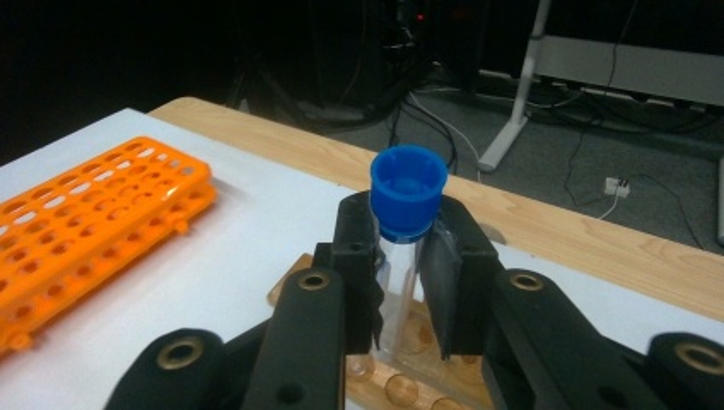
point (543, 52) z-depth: 142.7 cm.
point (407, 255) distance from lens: 8.9 cm.
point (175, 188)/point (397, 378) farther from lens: Point (175, 188).
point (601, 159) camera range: 144.0 cm.
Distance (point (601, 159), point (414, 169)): 165.5 cm.
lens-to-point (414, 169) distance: 8.1 cm.
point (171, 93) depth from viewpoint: 135.1 cm.
